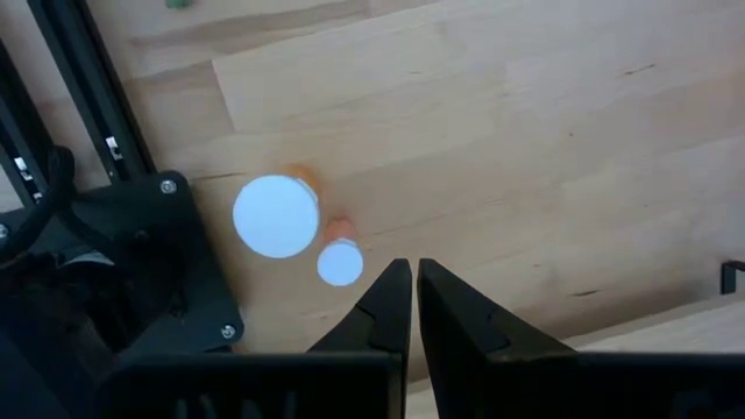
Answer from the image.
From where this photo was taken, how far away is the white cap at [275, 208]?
7.9 in
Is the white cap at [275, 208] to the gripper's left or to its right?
left
